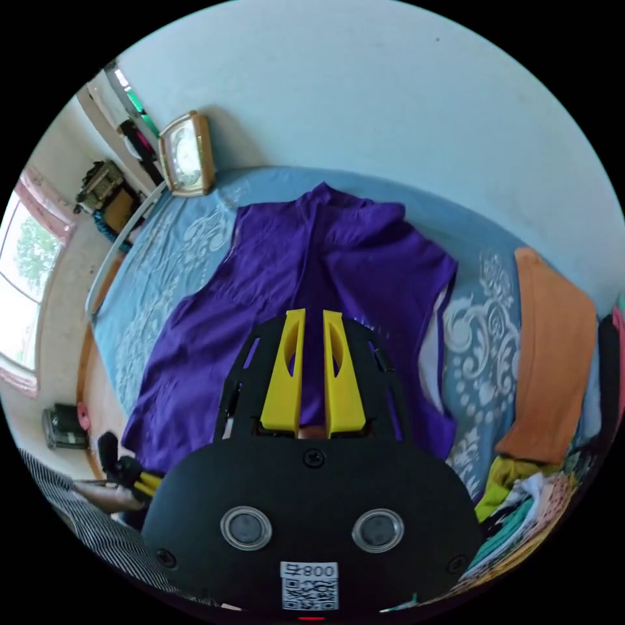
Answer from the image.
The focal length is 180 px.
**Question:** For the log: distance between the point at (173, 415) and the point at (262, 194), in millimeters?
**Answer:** 670

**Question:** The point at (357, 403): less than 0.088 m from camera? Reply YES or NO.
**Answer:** YES

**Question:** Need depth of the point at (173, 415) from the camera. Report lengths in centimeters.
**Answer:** 31.5

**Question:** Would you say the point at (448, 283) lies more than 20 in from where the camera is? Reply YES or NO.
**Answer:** NO

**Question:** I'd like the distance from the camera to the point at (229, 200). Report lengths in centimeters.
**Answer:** 52.6

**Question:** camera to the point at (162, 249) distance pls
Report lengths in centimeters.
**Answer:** 54.9

